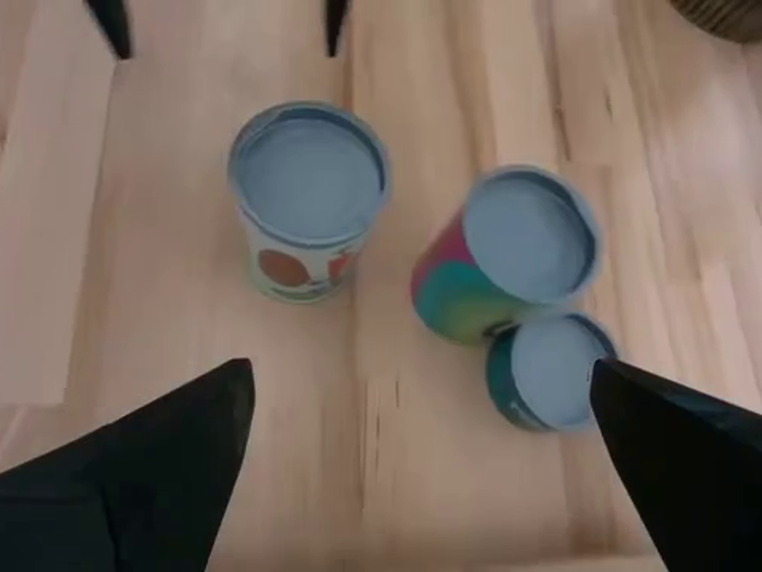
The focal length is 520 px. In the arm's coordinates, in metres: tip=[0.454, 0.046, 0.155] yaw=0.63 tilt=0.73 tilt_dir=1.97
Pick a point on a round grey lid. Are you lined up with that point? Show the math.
Round grey lid: pixel (561, 342)
Spot straight below the gripper: (338, 433)
Offset right in the picture ≈ 0.112 m
Offset up in the picture ≈ 0.047 m
Picture right, in the arm's axes = (cos(yaw), sin(yaw)) = (cos(0.63), sin(0.63)) = (0.808, 0.589)
Picture up, in the arm's axes = (-sin(yaw), cos(yaw)) = (-0.589, 0.808)
Move = offset right × picture right + offset up × picture up = 0.112 × (0.808, 0.589) + 0.047 × (-0.589, 0.808) = (0.063, 0.104) m
New position = tip + move = (0.454, 0.046) + (0.063, 0.104) = (0.517, 0.150) m
Length of the move = √(0.063² + 0.104²) = 0.122 m
Lined up (within 0.02 m)? 0.122 ≥ 0.02, so no
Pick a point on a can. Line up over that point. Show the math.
Can: pixel (310, 161)
Spot straight below the gripper: (338, 433)
Offset right in the picture ≈ -0.026 m
Offset up in the picture ≈ 0.104 m
Picture right, in the arm's axes = (cos(yaw), sin(yaw)) = (cos(0.63), sin(0.63)) = (0.808, 0.589)
Picture up, in the arm's axes = (-sin(yaw), cos(yaw)) = (-0.589, 0.808)
Move = offset right × picture right + offset up × picture up = -0.026 × (0.808, 0.589) + 0.104 × (-0.589, 0.808) = (-0.082, 0.069) m
New position = tip + move = (0.454, 0.046) + (-0.082, 0.069) = (0.372, 0.115) m
Length of the move = √((-0.082)² + 0.069²) = 0.107 m
Lined up to begin with (within 0.02 m)? 0.107 ≥ 0.02, so no
